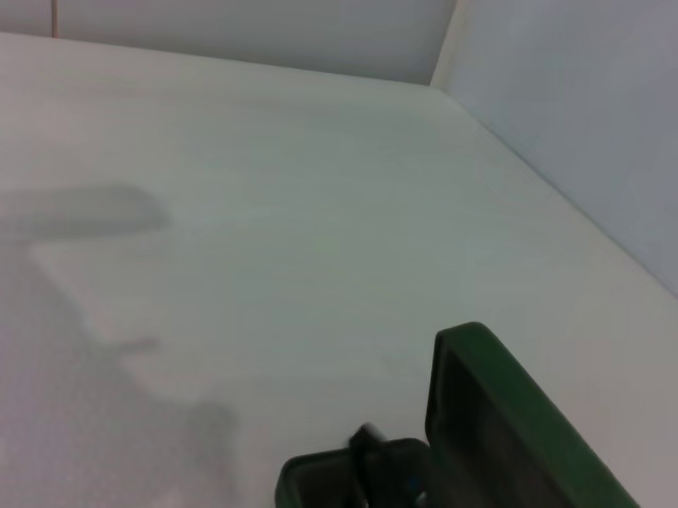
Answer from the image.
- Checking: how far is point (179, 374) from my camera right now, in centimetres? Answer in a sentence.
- Point (179, 374) is at a depth of 25.3 centimetres.
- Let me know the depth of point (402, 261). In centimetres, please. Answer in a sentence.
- Point (402, 261) has a depth from the camera of 35.3 centimetres.
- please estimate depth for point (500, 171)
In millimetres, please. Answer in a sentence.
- From the lens, point (500, 171) is about 494 millimetres away.
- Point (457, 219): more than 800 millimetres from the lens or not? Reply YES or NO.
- NO
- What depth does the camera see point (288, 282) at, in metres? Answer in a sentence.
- Looking through the camera, point (288, 282) is about 0.315 metres away.
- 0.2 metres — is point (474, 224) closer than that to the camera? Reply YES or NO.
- NO
